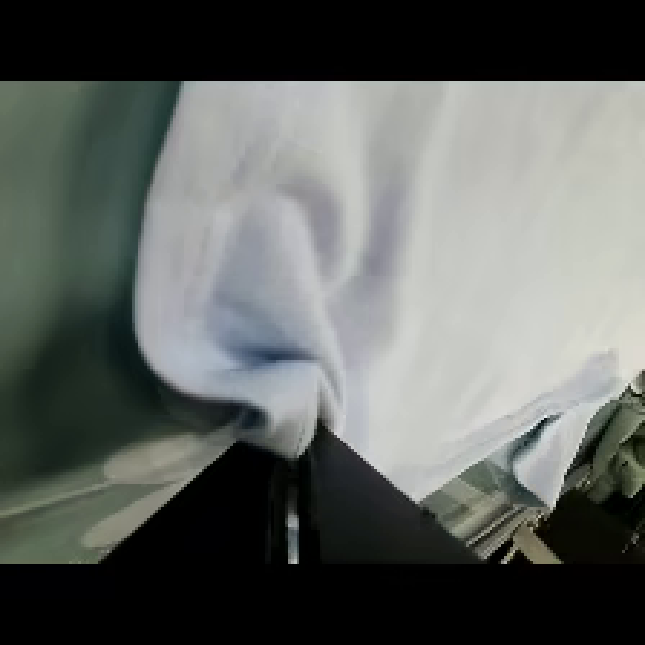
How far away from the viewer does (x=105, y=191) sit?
0.105m

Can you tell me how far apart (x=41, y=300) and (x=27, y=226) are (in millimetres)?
14

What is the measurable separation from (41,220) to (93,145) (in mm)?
13

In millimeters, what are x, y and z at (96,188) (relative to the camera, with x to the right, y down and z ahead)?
(-31, -22, 104)

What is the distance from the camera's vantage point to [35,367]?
0.378ft

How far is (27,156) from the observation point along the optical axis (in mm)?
94

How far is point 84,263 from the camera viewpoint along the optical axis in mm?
110

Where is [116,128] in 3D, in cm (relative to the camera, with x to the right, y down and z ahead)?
(-2.7, -3.0, 10.1)

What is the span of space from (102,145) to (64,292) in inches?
0.98

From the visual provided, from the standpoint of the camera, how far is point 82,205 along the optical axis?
10.4 cm

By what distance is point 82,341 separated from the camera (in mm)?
119

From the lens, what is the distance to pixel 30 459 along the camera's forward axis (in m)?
0.126

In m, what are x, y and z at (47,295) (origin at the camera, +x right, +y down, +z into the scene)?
(-0.040, -0.006, 0.109)

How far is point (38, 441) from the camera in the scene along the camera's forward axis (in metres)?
0.125

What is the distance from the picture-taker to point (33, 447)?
125mm

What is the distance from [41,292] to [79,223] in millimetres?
13
